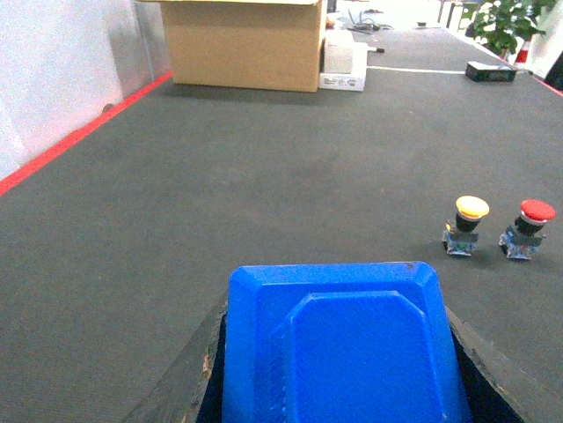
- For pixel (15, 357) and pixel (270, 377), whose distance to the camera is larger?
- pixel (15, 357)
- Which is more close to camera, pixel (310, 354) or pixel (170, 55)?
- pixel (310, 354)
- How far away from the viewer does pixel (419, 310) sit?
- approx. 0.072 m
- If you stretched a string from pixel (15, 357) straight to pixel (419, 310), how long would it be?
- approx. 0.434 m
